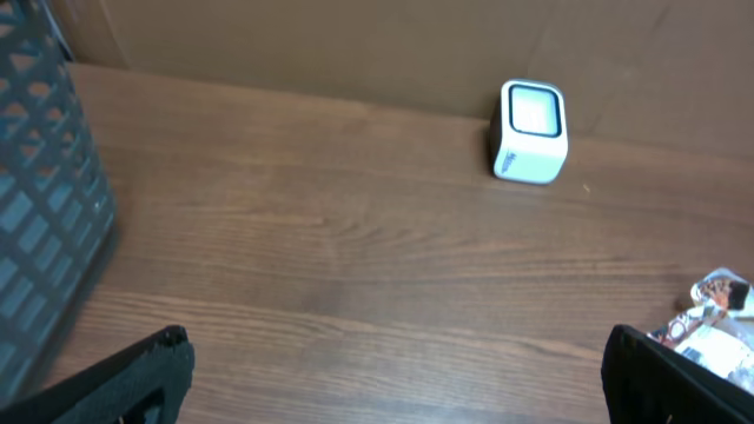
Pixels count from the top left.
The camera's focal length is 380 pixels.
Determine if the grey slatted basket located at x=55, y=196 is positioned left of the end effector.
yes
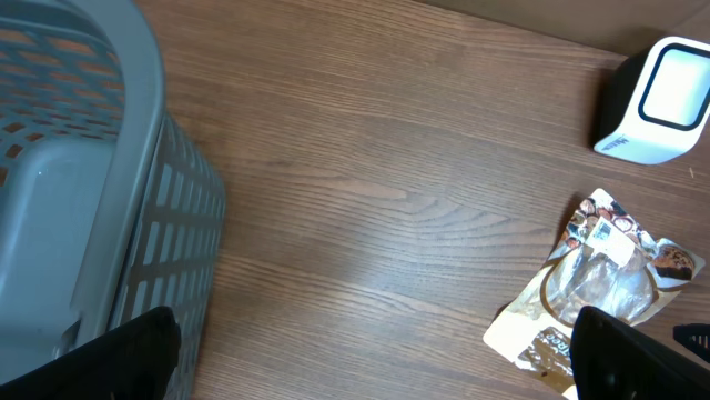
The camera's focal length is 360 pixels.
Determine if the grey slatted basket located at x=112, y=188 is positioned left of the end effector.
yes
